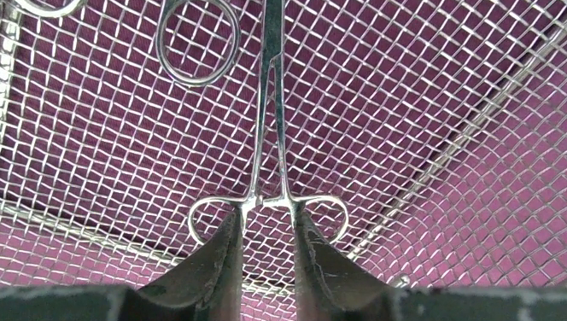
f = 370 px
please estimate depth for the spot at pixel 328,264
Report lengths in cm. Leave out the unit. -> 8.9
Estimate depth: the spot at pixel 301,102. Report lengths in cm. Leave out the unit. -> 12.7
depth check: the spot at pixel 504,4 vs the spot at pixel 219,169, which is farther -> spot at pixel 219,169
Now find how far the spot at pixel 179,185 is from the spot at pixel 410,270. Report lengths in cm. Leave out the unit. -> 10.3
